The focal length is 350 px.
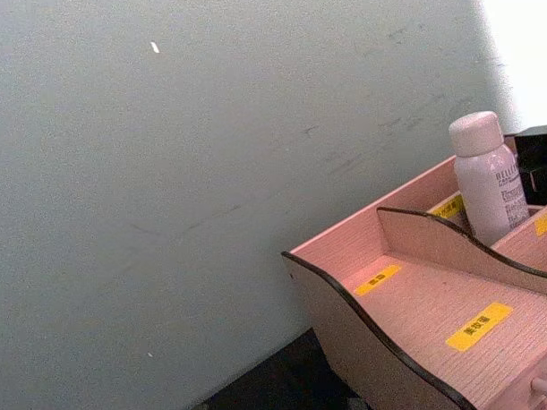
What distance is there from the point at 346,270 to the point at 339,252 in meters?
0.022

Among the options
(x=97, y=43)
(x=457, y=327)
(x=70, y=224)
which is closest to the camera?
(x=457, y=327)

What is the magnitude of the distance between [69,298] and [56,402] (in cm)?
12.2

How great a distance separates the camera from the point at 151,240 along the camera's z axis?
37.1 centimetres

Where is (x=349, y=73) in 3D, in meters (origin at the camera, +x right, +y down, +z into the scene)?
(0.087, -0.151, 0.401)

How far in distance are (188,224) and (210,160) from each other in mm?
73

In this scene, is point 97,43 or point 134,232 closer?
point 97,43

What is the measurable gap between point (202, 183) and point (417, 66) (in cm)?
29.8

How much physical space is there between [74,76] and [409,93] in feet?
1.214

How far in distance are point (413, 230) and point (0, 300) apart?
1.309 feet

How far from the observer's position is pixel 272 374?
0.411 meters

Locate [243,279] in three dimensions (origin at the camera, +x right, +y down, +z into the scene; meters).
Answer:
(-0.035, 0.088, 0.419)

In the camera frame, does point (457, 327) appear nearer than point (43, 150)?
Yes

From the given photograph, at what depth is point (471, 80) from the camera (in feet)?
1.515

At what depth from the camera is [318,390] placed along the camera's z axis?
372 millimetres

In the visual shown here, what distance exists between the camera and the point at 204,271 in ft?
1.311

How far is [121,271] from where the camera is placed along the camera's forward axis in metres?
0.368

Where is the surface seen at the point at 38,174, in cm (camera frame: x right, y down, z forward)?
(-21.6, -2.8, 32.0)

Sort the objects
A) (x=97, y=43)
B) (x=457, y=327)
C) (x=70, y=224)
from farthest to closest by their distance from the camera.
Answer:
(x=70, y=224), (x=97, y=43), (x=457, y=327)

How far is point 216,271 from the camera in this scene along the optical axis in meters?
0.405

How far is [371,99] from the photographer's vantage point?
0.419 m

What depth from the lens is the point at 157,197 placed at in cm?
36.2

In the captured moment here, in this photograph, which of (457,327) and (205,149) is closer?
(457,327)
